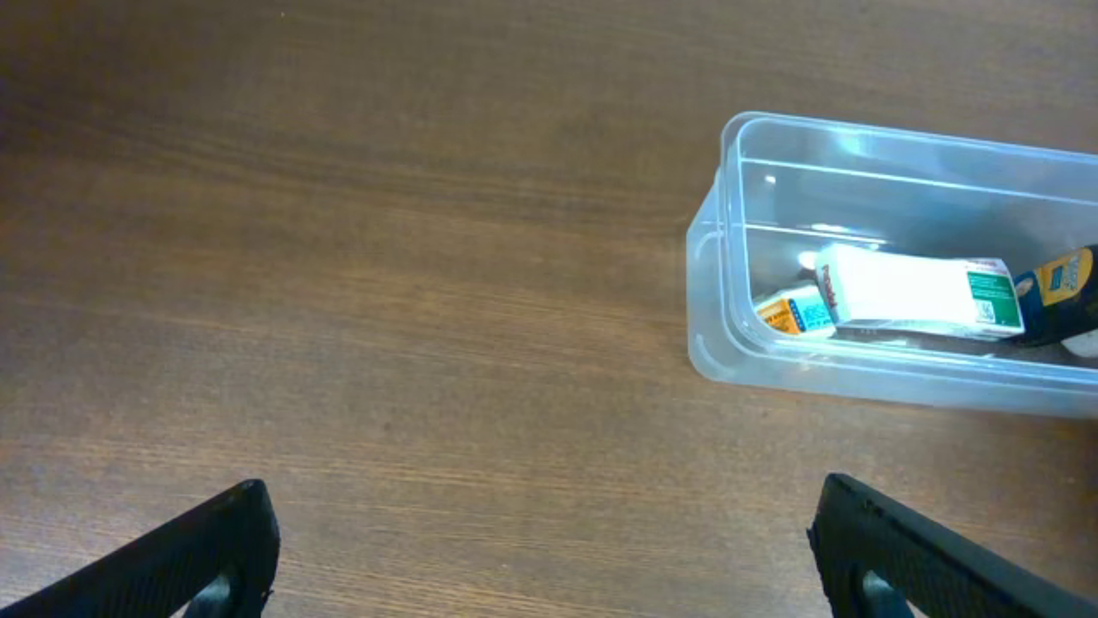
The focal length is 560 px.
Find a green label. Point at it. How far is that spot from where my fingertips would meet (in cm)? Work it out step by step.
Where the fingertips would meet: at (545, 508), depth ≈ 9.5 cm
Green label: at (992, 289), depth ≈ 35.3 cm
Ahead = object depth - fingertip depth = 35.3 - 9.5 = 25.8 cm
Right of the fingertips ≈ 28.4 cm
Down from the fingertips ≈ -4.8 cm
Straight-line distance = √(ahead² + right² + down²) = √(25.8² + 28.4² + (-4.8)²) = 38.7 cm
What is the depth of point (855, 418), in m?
0.348
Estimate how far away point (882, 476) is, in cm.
33.6
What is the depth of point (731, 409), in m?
0.341
